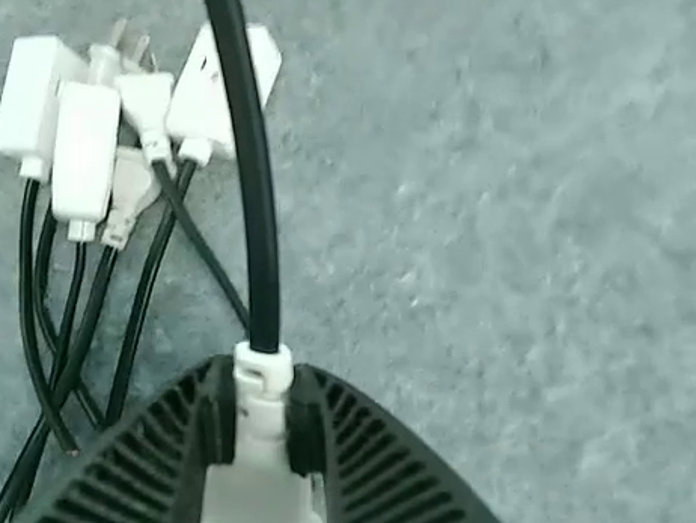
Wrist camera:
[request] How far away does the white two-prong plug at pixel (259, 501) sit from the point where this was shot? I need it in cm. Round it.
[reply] 13 centimeters
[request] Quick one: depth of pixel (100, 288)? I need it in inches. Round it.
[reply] 10 inches
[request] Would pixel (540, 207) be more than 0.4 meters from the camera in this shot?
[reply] No
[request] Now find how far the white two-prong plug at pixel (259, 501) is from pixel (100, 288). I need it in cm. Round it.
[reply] 14 centimeters
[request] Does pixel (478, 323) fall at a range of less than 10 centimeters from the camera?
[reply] No
